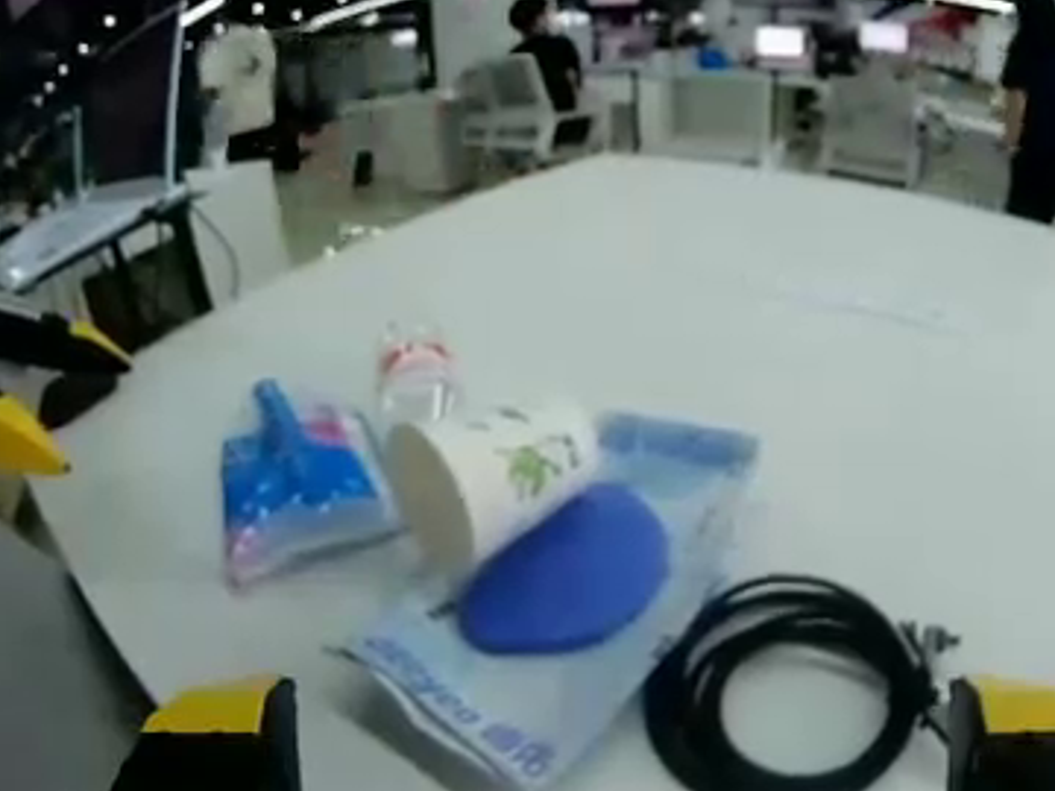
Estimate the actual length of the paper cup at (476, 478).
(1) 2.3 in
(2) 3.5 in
2
